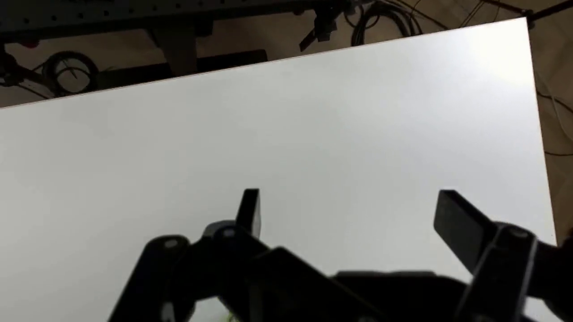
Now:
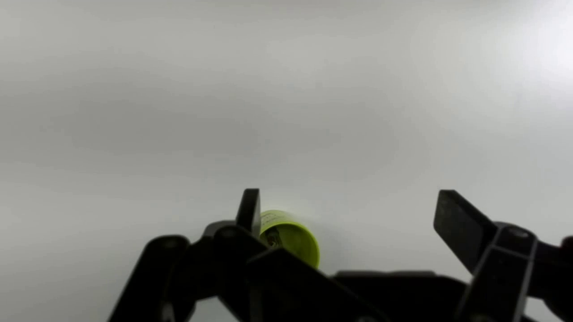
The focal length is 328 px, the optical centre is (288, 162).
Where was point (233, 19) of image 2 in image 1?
[182, 150]
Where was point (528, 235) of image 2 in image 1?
on the gripper
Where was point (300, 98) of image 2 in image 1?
hidden
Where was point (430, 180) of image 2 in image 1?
[374, 245]
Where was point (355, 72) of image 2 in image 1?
[297, 171]
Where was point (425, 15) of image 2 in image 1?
[350, 109]
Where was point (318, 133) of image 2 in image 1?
[273, 229]
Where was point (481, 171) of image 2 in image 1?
[415, 227]
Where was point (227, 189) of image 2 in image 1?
hidden
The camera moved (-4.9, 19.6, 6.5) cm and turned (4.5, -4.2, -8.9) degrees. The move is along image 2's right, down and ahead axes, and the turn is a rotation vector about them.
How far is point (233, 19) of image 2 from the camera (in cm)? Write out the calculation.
In image 1: (182, 150)
Lens distortion: small
Without the rotation = (182, 150) rotated by (-4.5, 4.2, 8.9) degrees = (209, 162)
Disparity in y = 162 - 19 = 143 px
Pixels from centre = 162 - 162 = 0 px
Depth = (focal length × move down - pixels from centre × move ahead) / disparity = (328 × 19.6 - 0 × 6.5) / 143 = (6428.8 - 0) / 143 = 6428.8 / 143 = 45.0 cm
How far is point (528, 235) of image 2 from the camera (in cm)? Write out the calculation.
In image 1: it moves with the camera, so can't triangulate
Depth ≈ 11.4 cm
